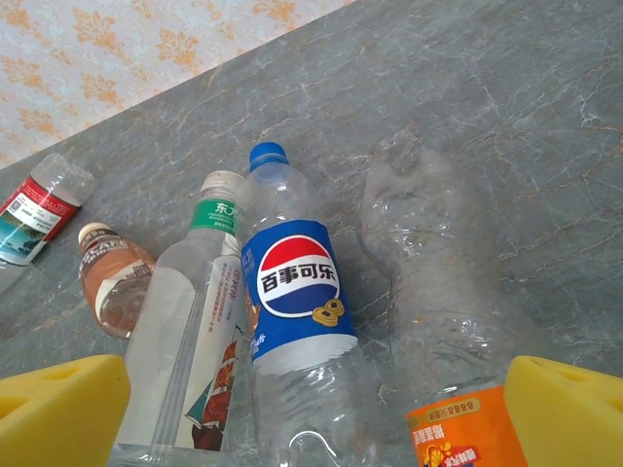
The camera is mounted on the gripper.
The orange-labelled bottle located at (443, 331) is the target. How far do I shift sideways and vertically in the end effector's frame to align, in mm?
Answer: The gripper should go 60 mm right and 48 mm down.
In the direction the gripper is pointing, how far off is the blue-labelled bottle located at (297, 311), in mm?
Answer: Around 96 mm to go.
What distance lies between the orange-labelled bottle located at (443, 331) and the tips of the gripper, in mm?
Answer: Something like 104 mm.
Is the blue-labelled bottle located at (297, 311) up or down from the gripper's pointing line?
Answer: In the tool frame, pointing straight at the blue-labelled bottle located at (297, 311) requires the gripper to move down.
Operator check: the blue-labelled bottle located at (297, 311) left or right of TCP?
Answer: Left, that's it.
